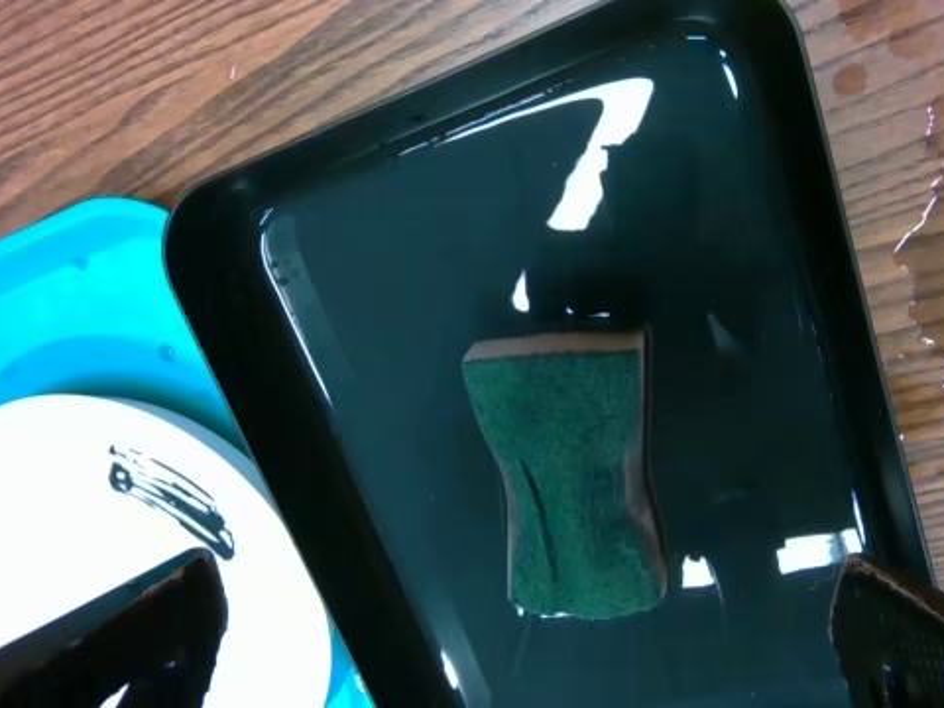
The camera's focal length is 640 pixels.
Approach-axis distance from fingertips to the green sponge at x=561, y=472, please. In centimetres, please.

9.2

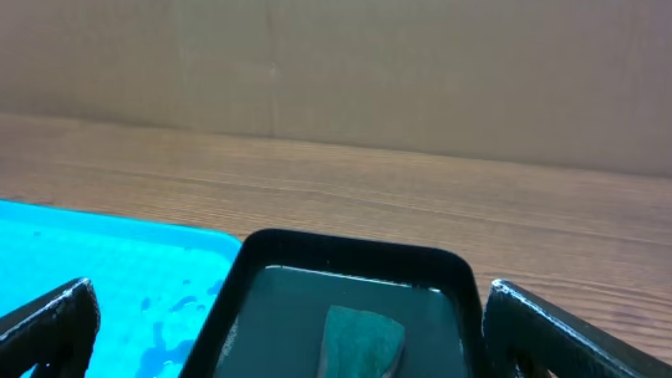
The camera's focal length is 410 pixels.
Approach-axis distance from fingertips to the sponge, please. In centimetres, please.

11.7

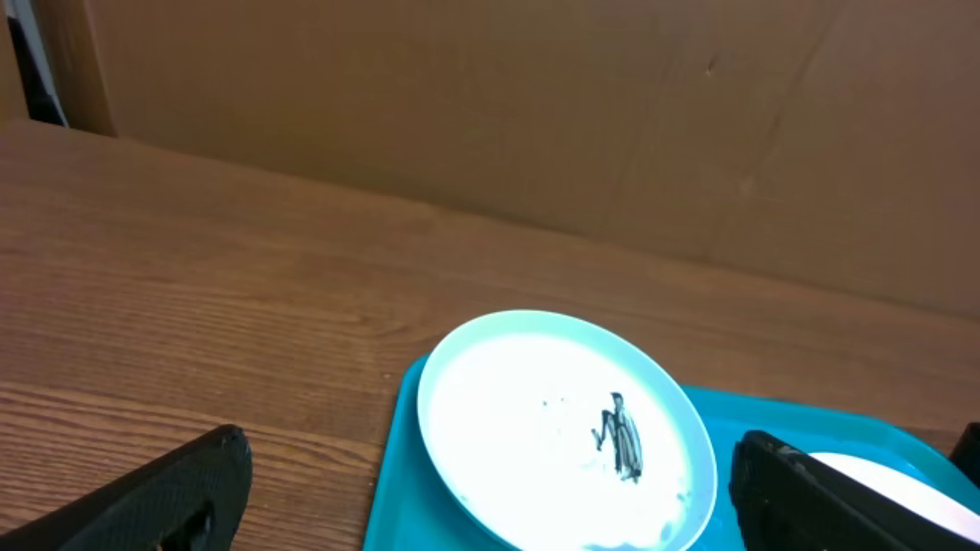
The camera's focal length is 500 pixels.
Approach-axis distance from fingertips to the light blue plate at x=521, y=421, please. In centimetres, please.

17.4

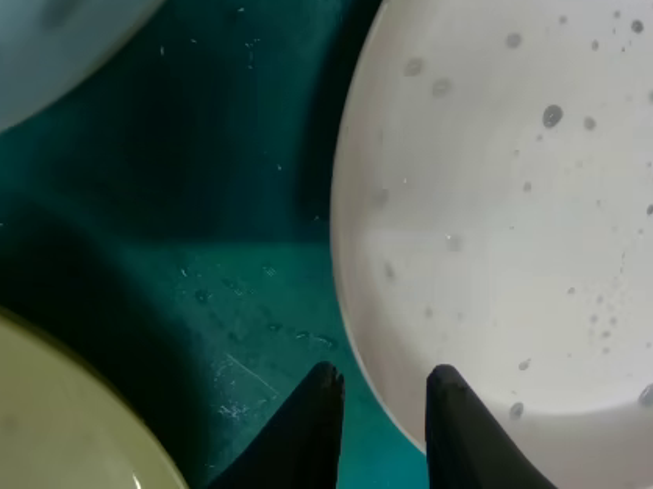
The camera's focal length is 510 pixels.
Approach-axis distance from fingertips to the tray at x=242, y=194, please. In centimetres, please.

3.5

